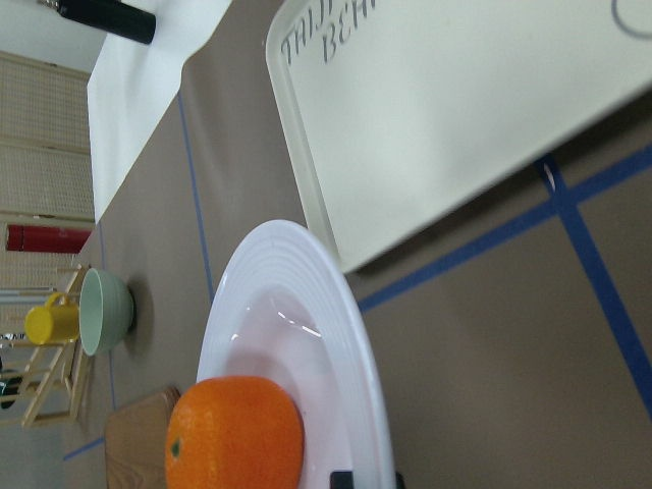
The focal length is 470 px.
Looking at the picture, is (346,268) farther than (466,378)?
Yes

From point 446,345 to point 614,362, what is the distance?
0.099 meters

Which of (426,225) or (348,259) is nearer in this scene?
(426,225)

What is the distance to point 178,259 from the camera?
2.089 ft

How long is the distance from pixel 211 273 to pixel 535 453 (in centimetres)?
40.3

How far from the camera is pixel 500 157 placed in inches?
11.03

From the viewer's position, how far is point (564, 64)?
0.836 ft

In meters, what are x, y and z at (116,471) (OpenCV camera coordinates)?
(-0.337, 0.365, 0.751)

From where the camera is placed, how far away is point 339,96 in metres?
0.395

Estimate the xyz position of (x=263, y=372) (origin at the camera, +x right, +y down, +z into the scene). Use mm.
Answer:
(-32, 65, 236)

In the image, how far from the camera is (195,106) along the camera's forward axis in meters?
0.616

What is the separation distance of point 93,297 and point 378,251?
641mm

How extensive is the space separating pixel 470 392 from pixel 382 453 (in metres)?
0.197

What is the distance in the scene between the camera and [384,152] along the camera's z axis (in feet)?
1.160

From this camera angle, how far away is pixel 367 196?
1.193 feet

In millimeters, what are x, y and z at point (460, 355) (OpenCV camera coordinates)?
(85, 71, 298)

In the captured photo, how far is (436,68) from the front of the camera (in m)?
0.321

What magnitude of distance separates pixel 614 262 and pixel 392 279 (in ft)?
0.482

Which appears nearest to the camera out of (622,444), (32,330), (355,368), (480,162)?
(355,368)

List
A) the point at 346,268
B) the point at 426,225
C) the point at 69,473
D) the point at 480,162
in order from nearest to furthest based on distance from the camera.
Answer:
the point at 480,162
the point at 426,225
the point at 346,268
the point at 69,473

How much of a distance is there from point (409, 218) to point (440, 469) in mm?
166

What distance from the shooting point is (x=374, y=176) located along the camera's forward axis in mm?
359
